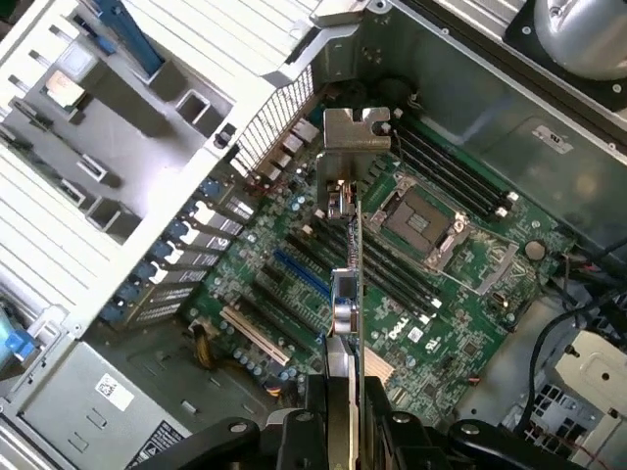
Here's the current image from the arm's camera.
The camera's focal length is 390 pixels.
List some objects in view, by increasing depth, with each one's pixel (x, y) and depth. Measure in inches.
1. black cable: [597, 258]; 13.9 in
2. black cable: [526, 416]; 14.1 in
3. black cable: [588, 279]; 15.3 in
4. green motherboard: [447, 282]; 15.6 in
5. black RAM slot: [403, 268]; 15.7 in
6. black RAM slot: [371, 277]; 15.8 in
7. blue PCIe slot: [310, 278]; 15.8 in
8. black RAM slot: [265, 292]; 15.8 in
9. CPU socket: [413, 218]; 16.0 in
10. black RAM slot: [292, 240]; 16.0 in
11. black RAM slot: [248, 305]; 16.0 in
12. black RAM slot: [459, 167]; 16.1 in
13. black RAM slot: [411, 157]; 16.3 in

